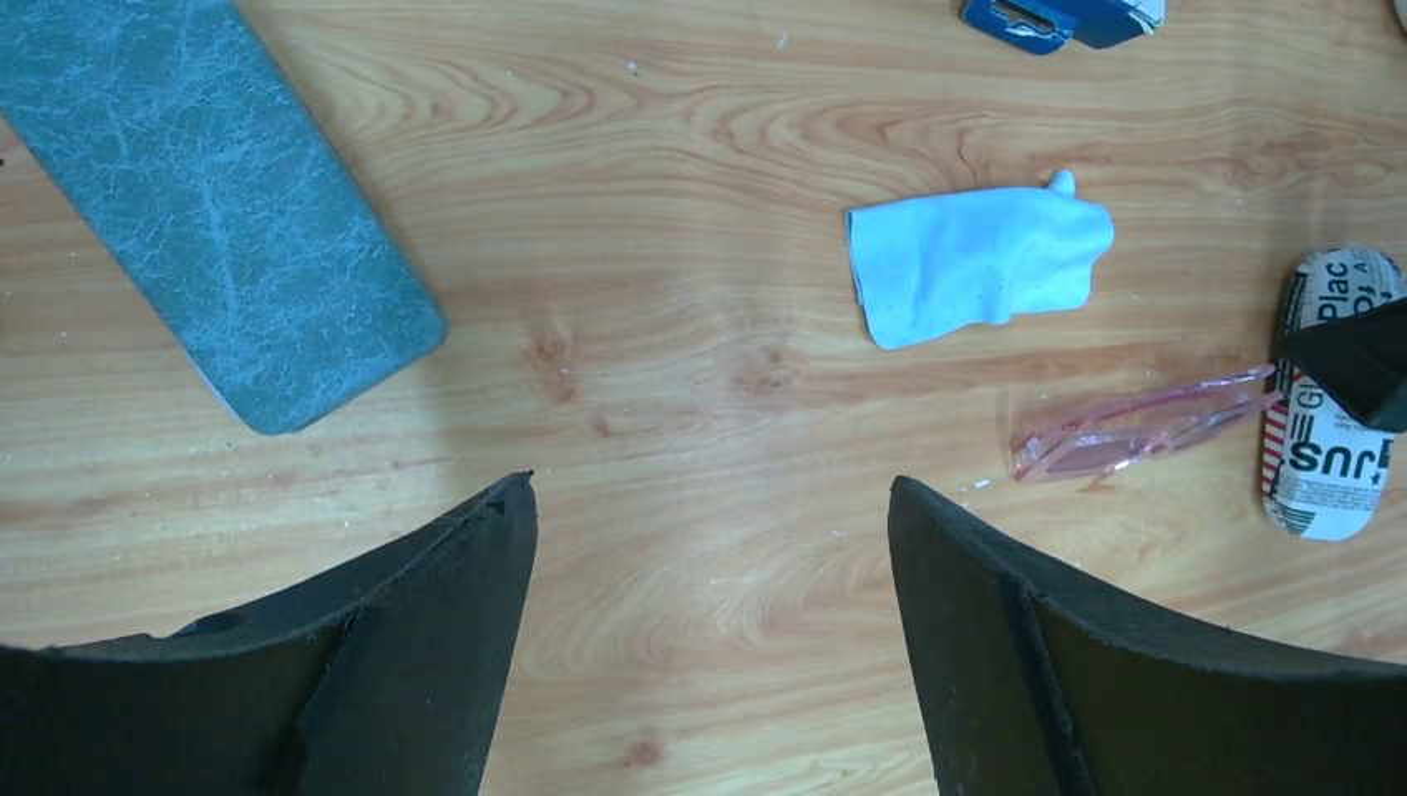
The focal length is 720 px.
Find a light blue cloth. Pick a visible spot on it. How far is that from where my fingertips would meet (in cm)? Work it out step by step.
Where the fingertips would meet: at (709, 489), depth: about 14.9 cm
Light blue cloth: at (979, 256), depth: about 31.7 cm
Forward = object depth - fingertip depth = 31.7 - 14.9 = 16.8 cm
Right of the fingertips: about 11.8 cm
Down from the fingertips: about -8.3 cm
Distance = sqrt(forward^2 + right^2 + down^2) = sqrt(16.8^2 + 11.8^2 + (-8.3)^2) = 22.1 cm
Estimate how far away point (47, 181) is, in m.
0.220
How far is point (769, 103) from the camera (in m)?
0.292
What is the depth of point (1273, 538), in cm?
41.8
